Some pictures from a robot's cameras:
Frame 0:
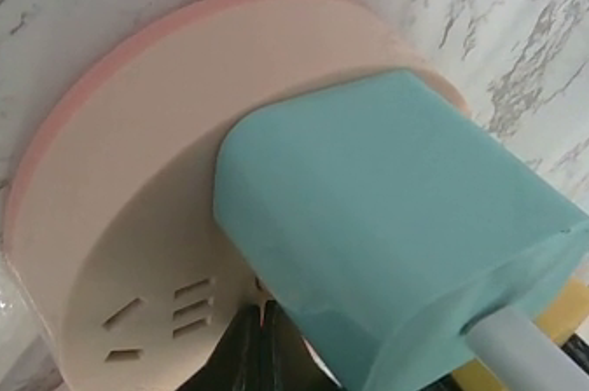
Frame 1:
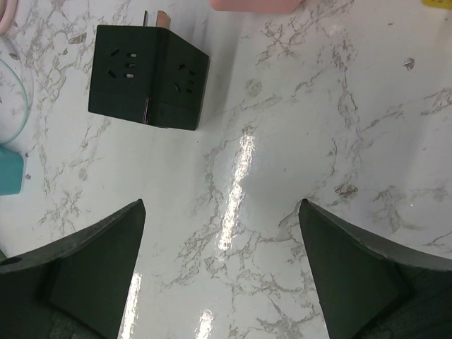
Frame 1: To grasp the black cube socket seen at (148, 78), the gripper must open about 5.7 centimetres.
